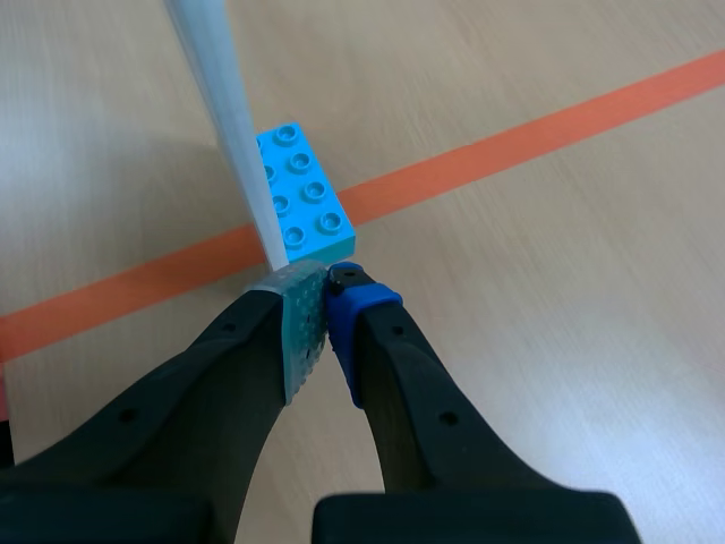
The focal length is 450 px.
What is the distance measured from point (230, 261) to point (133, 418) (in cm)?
14.2

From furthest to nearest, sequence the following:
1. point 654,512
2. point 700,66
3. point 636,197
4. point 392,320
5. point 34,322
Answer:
1. point 700,66
2. point 636,197
3. point 34,322
4. point 654,512
5. point 392,320

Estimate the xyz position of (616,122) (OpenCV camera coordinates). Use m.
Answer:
(0.130, -0.077, 0.230)

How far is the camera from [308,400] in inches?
7.12

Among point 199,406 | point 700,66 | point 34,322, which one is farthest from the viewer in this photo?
point 700,66

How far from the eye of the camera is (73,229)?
21.0cm

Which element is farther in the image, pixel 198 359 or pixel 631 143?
pixel 631 143

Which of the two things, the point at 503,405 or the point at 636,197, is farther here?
the point at 636,197

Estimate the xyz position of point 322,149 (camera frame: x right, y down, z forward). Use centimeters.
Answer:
(-2.4, -6.1, 22.5)

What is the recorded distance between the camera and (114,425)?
6.5 centimetres

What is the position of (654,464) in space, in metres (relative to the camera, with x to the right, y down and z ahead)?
(0.112, 0.077, 0.172)

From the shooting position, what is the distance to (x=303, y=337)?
0.120m

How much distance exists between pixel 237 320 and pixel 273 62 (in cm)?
19.9

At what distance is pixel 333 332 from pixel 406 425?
0.179ft

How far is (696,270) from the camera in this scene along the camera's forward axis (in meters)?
0.201

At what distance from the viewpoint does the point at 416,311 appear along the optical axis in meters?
0.195

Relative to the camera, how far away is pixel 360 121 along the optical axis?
0.231 meters

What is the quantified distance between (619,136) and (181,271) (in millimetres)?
227

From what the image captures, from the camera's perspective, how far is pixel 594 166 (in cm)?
22.1

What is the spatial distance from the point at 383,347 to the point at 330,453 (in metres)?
0.105

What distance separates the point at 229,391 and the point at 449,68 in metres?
0.220

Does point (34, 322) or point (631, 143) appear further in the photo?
point (631, 143)

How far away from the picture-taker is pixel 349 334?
108 mm
